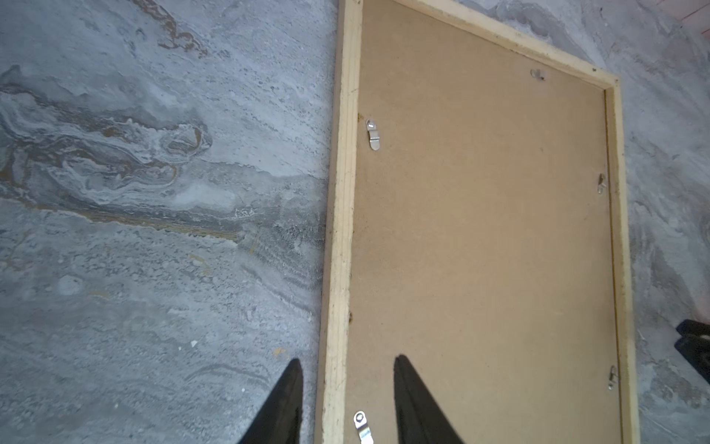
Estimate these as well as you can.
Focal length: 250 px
1. Is pixel (393, 248) in excess of 10 inches from the lens? Write 1 for yes and 0 for no.
0
2. Estimate how far pixel (310, 392) lies from pixel (208, 320) in the physical scene. (in inches)
Approximately 3.3 inches.
3. Guess how far pixel (146, 140) is from the lens. (in inches)
Approximately 6.0 inches.
4. Let me know the depth of pixel (509, 365). (in inches)
Approximately 8.5 inches.
5. Guess how far pixel (310, 392) is from the lens. (in inches)
Approximately 6.9 inches.
